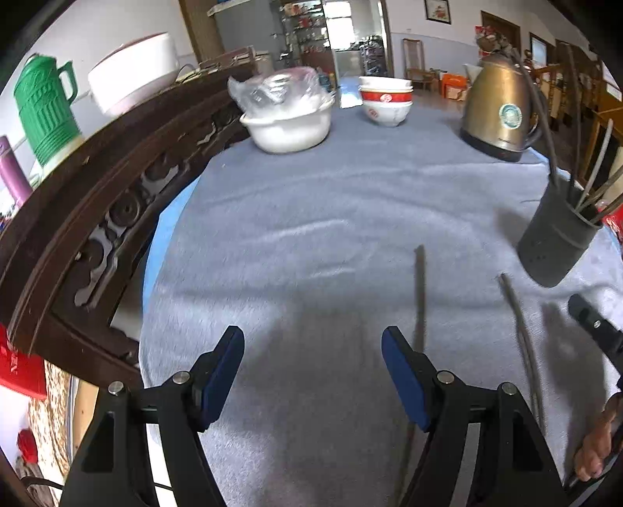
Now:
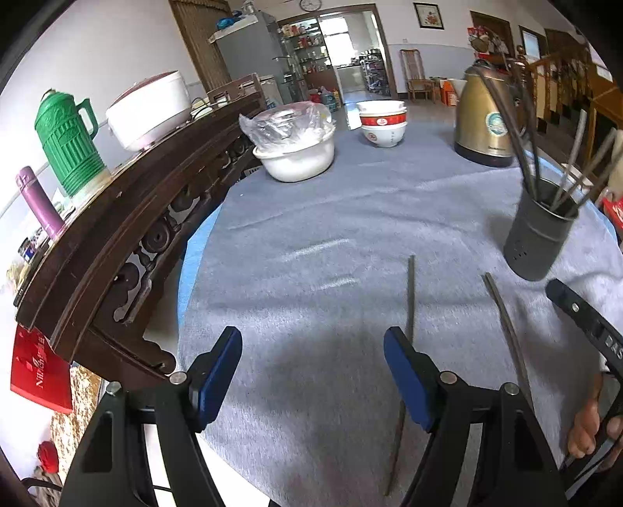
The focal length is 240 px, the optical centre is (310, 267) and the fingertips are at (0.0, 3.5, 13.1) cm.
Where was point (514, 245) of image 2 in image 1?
[531, 246]
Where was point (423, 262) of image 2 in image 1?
[431, 254]
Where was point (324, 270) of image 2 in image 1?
[314, 256]
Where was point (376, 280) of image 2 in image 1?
[377, 272]
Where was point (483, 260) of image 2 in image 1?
[497, 258]
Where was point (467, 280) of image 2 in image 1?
[480, 280]
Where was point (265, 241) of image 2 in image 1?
[246, 218]
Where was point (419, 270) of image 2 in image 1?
[427, 264]
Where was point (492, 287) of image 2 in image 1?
[509, 290]
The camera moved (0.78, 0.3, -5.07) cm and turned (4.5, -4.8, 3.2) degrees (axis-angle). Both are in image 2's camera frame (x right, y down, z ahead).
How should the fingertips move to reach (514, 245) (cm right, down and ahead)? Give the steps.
Match in image 1: (531, 246)
Lens distortion: too large to triangulate
Depth by eye ≈ 20.0 cm
Right of the camera ≈ 23.5 cm
Down from the camera ≈ -2.5 cm
From the fingertips = (right, down, depth) − fingertips = (23.5, -2.5, 20.0) − (0.0, 3.5, 13.1) = (23.5, -6.0, 6.9) cm
If I closed now, would that point be between the fingertips? no
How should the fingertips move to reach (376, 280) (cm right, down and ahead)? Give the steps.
Match in image 1: (377, 272)
Lens distortion: small
Corrected for the turn = (377, 272) rotated by (-4.5, 4.8, -3.2) degrees = (400, 287)
Disparity in x = 400 − 376 = 24 px
Pixels from centre = 400 − 310 = 90 px
Depth = (focal length × move right − pixels from centre × move ahead) ÷ disparity = (240 × 0.78 − 90 × (-5.07)) ÷ 24 = (187.2 − (-456.3)) ÷ 24 = 643.5 ÷ 24 = 26.8 cm
Right of the camera = (x − centre x) × depth ÷ focal length = (376 − 310) × 26.8 ÷ 240 = 7.4 cm
Down from the camera = (y − centre y) × depth ÷ focal length = (280 − 267) × 26.8 ÷ 240 = 1.5 cm
From the fingertips = (right, down, depth) − fingertips = (7.4, 1.5, 26.8) − (0.0, 3.5, 13.1) = (7.4, -2.0, 13.7) cm
If I closed now, would that point be between the fingertips? no
